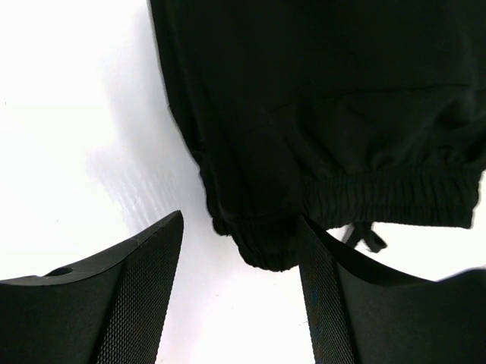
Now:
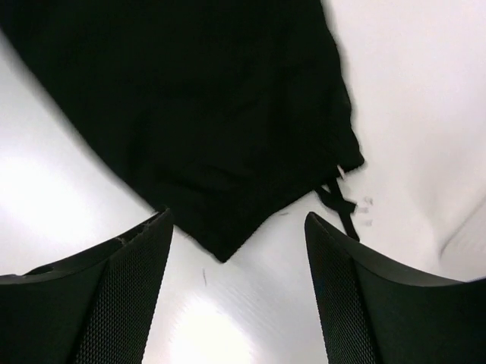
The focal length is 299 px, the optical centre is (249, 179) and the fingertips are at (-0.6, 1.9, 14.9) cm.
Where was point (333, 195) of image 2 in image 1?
[367, 226]
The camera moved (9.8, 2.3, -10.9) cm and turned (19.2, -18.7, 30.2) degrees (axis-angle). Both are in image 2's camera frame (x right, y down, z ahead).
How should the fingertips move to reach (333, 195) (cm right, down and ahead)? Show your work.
In image 1: (367, 226)
Lens distortion: small
Corrected for the turn = (367, 226) rotated by (-19.2, 18.7, -30.2) degrees = (558, 235)
Shift in x = 558 - 333 = 225 px
Pixels from centre = 558 - 249 = 309 px
Depth = (focal length * move right - pixels from centre * move ahead) / shift = (299 * 9.8 - 309 * (-10.9)) / 225 = (2930.2 - (-3368.1)) / 225 = 6298.3 / 225 = 28.0 cm
Right of the camera = (x - centre x) * depth / focal length = (333 - 249) * 28.0 / 299 = 7.9 cm
Down from the camera = (y - centre y) * depth / focal length = (195 - 179) * 28.0 / 299 = 1.5 cm
From the fingertips = (right, down, depth) - fingertips = (7.9, 1.5, 28.0) - (-0.6, 1.9, 14.9) = (8.5, -0.4, 13.1) cm
Between the fingers? no
